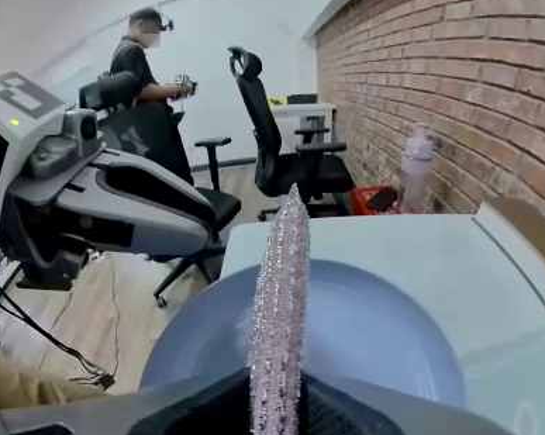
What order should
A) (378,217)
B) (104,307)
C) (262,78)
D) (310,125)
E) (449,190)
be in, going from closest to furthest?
1. (378,217)
2. (449,190)
3. (104,307)
4. (310,125)
5. (262,78)

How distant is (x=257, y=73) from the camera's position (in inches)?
47.90

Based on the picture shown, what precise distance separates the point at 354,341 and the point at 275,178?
3.893ft

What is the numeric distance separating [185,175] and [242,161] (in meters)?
1.688

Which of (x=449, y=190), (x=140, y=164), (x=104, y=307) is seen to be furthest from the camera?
(x=104, y=307)

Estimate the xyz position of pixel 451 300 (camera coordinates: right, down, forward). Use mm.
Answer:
(214, 87, 195)

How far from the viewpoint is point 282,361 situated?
0.232 feet

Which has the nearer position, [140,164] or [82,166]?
[82,166]

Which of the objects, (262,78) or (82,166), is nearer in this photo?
(82,166)

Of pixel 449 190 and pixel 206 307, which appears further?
pixel 449 190

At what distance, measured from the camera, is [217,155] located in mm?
2849

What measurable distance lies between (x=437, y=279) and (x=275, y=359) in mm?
260

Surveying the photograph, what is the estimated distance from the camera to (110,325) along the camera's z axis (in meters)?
1.034

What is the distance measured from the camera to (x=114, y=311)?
112.7 cm

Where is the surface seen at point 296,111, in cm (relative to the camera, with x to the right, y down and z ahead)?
(19.0, -86.1, 170.2)

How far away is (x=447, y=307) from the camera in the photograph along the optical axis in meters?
0.189

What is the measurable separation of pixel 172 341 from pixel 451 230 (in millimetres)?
426

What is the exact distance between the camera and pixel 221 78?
2.371m

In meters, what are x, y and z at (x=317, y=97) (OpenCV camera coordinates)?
(0.409, -1.121, 1.911)

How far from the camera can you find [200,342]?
0.171 meters

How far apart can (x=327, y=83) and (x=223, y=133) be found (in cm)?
139.6

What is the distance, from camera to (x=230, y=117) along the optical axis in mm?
2600

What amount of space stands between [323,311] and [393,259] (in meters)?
0.135
